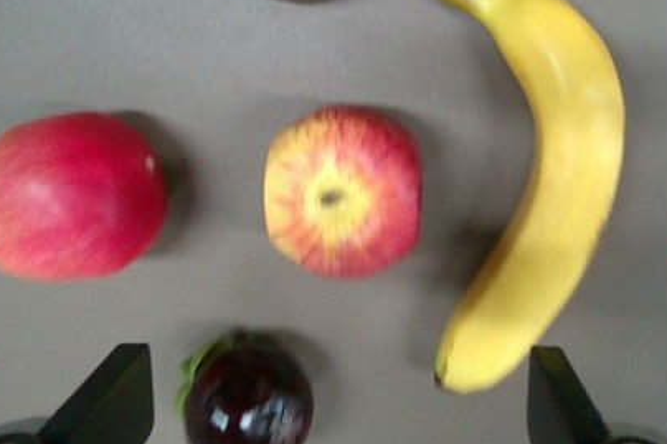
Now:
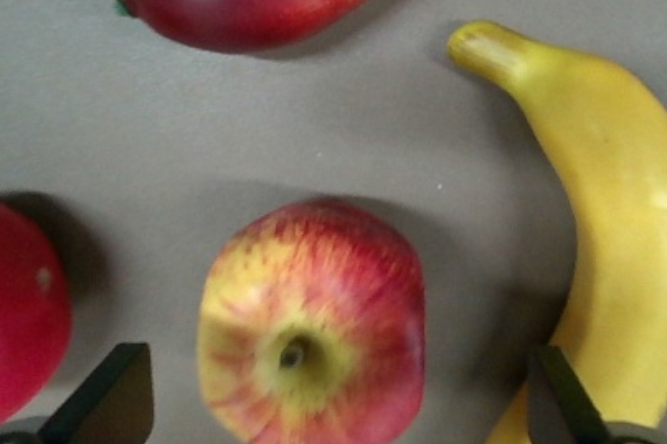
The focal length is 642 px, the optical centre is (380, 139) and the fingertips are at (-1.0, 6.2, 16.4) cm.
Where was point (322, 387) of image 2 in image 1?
[350, 219]
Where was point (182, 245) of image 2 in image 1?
[244, 145]
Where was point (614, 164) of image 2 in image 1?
[556, 69]
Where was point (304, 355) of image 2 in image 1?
[337, 197]
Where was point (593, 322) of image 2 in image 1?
[542, 182]
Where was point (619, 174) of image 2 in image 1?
[560, 75]
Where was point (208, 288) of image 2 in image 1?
[270, 156]
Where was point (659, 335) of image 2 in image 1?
[588, 189]
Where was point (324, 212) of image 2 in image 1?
[348, 108]
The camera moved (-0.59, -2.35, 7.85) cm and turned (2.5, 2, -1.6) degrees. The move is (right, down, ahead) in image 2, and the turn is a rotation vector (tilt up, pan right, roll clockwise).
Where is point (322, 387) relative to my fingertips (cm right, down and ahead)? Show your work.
Same point in image 1: (350, 219)
Lens distortion: small
Without the rotation = (350, 219) rotated by (-2.5, -2, 1.6) degrees = (325, 247)
Parallax in y = 247 − 387 = -140 px
Pixels from centre = 247 − 139 = 108 px
Depth = (focal length × move down − pixels from centre × move ahead) ÷ parallax = (642 × (-2.35) − 108 × 7.85) ÷ (-140) = (-1508.7 − 847.8) ÷ (-140) = -2356.5 ÷ (-140) = 16.8 cm
Right of the camera = (x − centre x) × depth ÷ focal length = (322 − 380) × 16.8 ÷ 642 = -1.5 cm
Down from the camera = (y − centre y) × depth ÷ focal length = (387 − 139) × 16.8 ÷ 642 = 6.5 cm
From the fingertips = (right, down, depth) − fingertips = (-1.5, 6.5, 16.8) − (-1.0, 6.2, 16.4) = (-0.5, 0.3, 0.4) cm
Between the fingers? yes
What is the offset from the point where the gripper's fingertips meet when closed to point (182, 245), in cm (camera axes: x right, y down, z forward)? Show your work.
Same point in image 1: (244, 145)
Lens distortion: small
Without the rotation = (244, 145) rotated by (-2.5, -2, 1.6) degrees = (220, 169)
Parallax in y = 169 − 245 = -76 px
Pixels from centre = 169 − 139 = 30 px
Depth = (focal length × move down − pixels from centre × move ahead) ÷ parallax = (642 × (-2.35) − 30 × 7.85) ÷ (-76) = (-1508.7 − 235.5) ÷ (-76) = -1744.2 ÷ (-76) = 22.9 cm
Right of the camera = (x − centre x) × depth ÷ focal length = (182 − 380) × 22.9 ÷ 642 = -7.1 cm
Down from the camera = (y − centre y) × depth ÷ focal length = (245 − 139) × 22.9 ÷ 642 = 3.8 cm
From the fingertips = (right, down, depth) − fingertips = (-7.1, 3.8, 22.9) − (-1.0, 6.2, 16.4) = (-6.1, -2.4, 6.5) cm
Between the fingers? no
